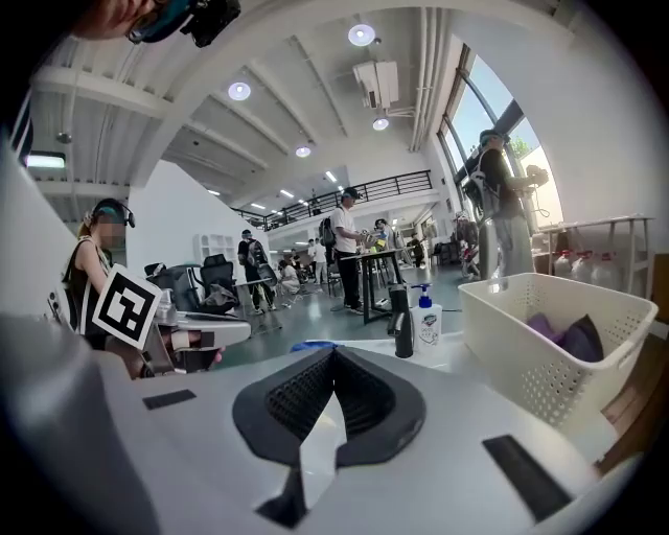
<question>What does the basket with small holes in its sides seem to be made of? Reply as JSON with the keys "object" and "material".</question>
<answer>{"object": "basket", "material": "plastic"}</answer>
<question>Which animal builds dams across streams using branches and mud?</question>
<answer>A beaver</answer>
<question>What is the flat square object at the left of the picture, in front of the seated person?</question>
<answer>It is a black and white square marker with a blocky pattern.</answer>
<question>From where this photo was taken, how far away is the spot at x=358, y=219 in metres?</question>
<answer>6.16 m</answer>
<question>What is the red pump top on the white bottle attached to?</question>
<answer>The pump top is blue, not red.</answer>
